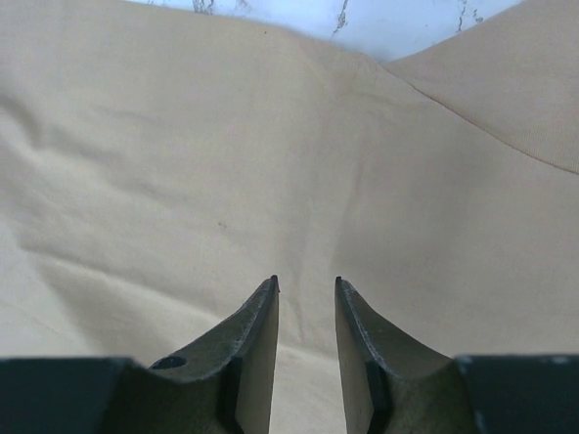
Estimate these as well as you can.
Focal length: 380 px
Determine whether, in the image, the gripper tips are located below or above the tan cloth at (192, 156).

In the image, the gripper tips are below the tan cloth at (192, 156).

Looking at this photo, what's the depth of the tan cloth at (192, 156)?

Close to 203mm.

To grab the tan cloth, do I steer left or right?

That's left.

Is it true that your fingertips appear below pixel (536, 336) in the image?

No.

